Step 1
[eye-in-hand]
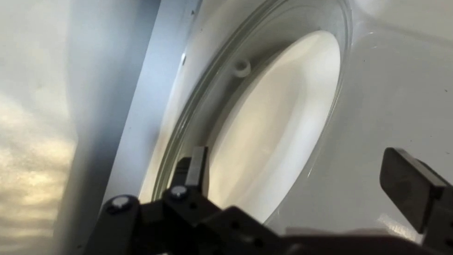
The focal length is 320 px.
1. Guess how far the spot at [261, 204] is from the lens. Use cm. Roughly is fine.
30
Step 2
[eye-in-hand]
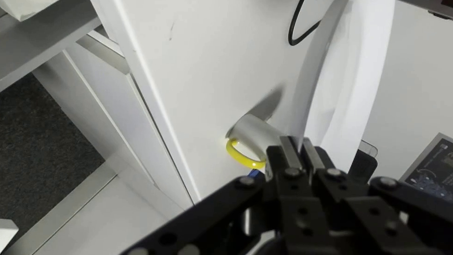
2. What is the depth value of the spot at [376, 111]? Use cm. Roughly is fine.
96
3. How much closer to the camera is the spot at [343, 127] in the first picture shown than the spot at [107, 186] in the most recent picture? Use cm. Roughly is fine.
128
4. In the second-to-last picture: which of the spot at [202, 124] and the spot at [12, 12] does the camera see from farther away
spot at [202, 124]
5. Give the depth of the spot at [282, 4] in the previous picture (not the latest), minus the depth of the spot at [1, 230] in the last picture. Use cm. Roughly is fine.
-28
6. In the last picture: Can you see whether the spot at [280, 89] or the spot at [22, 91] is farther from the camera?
spot at [22, 91]
